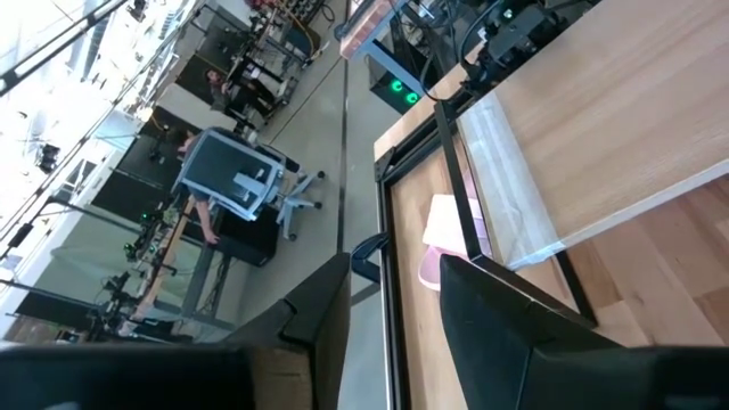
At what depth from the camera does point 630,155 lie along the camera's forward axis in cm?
24.4

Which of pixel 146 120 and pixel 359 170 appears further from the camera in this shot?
pixel 146 120

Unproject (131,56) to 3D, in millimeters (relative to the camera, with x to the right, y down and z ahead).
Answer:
(-2740, -1768, 4245)

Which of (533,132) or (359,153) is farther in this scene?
(359,153)

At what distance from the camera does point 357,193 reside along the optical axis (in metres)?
2.897

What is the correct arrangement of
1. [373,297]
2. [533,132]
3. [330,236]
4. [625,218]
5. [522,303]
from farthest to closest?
[330,236] > [373,297] > [533,132] > [625,218] > [522,303]

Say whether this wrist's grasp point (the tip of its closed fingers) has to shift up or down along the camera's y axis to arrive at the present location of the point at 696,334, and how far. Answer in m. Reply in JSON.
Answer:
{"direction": "down", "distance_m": 0.081}

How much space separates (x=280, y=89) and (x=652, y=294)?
234.09 inches

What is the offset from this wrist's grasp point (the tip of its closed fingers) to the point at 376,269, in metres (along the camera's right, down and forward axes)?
(0.007, 0.094, 0.577)

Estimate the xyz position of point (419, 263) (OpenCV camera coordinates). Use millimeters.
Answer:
(84, 88, 589)

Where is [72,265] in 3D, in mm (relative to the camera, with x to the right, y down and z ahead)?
(-2839, 554, 3513)

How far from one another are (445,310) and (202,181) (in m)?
3.418

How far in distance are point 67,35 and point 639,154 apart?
5093mm

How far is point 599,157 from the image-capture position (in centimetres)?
26.1

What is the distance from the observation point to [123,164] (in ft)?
13.321

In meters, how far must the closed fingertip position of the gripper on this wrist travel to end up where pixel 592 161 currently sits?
0.222

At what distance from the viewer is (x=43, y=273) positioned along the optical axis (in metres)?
3.403

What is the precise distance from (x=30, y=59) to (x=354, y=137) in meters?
3.189

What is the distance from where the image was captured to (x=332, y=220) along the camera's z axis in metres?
3.034

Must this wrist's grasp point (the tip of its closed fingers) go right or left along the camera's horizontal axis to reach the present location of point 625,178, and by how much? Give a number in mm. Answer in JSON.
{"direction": "right", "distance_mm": 159}

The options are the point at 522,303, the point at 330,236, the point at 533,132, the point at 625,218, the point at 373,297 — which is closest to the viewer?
the point at 522,303

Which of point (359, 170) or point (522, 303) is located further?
point (359, 170)

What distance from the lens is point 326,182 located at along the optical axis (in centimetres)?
351.1

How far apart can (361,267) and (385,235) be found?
7.6 cm

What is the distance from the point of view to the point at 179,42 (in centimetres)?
450.7

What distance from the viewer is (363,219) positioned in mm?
2621

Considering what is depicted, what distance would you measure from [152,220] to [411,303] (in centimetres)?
393.1
